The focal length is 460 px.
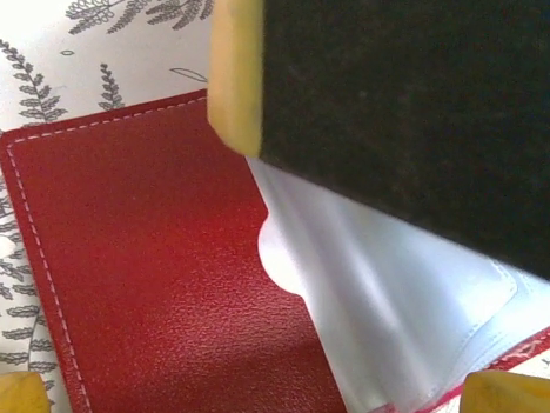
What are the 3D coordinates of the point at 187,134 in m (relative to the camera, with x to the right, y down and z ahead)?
(-0.023, -0.019, 0.123)

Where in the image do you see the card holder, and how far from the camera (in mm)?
(176, 292), 110 mm

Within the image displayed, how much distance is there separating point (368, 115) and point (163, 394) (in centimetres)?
8.7

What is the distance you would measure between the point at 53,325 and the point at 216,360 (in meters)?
0.038

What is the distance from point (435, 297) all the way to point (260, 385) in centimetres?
4.8

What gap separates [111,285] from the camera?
107 mm

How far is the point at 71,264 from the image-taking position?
0.106 m

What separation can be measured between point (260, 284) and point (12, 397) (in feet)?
0.193

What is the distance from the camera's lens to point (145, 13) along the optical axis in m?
0.138

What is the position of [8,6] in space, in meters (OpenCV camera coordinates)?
(-0.075, -0.056, 0.127)

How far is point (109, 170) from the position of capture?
0.115 meters

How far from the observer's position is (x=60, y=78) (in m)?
0.125

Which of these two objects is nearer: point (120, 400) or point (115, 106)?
point (120, 400)

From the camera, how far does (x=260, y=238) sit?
0.119 metres

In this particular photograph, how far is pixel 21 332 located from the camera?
104mm

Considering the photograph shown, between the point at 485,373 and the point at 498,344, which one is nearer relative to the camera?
the point at 485,373

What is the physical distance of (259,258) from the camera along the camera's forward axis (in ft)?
0.384

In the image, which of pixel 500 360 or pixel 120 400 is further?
pixel 500 360
